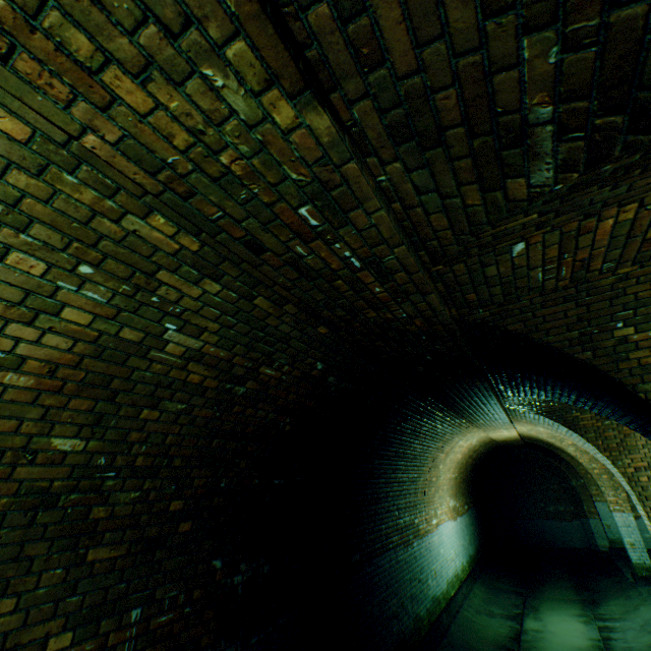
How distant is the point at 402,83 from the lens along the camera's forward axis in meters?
1.13

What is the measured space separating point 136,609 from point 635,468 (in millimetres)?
8839

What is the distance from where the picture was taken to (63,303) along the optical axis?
174 centimetres

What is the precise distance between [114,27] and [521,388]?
5753 millimetres

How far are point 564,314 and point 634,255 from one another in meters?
0.68

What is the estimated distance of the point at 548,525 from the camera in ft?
48.3

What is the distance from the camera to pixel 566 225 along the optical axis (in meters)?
1.91

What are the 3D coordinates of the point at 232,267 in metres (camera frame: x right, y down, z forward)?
(-0.57, -0.36, 2.01)

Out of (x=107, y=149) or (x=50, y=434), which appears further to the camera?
(x=50, y=434)

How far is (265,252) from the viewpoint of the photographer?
1.79 meters

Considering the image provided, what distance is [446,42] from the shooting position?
0.98 m

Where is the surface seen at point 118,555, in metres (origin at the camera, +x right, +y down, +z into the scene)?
(-1.55, 1.72, 2.43)

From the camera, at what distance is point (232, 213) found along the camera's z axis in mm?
1522

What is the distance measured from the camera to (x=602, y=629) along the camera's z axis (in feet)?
25.5

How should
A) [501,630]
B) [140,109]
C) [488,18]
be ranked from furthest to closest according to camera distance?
[501,630]
[140,109]
[488,18]

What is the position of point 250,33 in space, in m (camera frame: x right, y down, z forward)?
(-0.21, -0.84, 0.93)

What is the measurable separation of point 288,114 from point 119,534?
3.01 meters

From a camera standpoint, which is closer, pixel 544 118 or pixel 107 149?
pixel 544 118

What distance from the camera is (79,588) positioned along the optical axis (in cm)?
222

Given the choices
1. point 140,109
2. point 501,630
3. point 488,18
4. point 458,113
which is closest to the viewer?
point 488,18

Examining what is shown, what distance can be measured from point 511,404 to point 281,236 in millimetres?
6766

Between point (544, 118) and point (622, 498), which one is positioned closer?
point (544, 118)

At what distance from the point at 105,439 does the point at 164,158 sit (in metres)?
1.98
